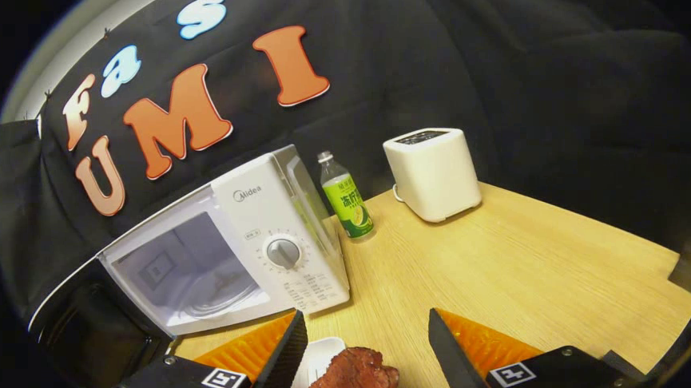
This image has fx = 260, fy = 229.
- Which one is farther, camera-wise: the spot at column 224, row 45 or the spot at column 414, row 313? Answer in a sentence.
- It would be the spot at column 224, row 45.
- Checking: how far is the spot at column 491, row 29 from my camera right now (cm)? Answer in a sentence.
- I'd say 51.1 cm.
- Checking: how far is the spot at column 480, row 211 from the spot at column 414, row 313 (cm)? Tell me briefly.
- Approximately 23.5 cm.
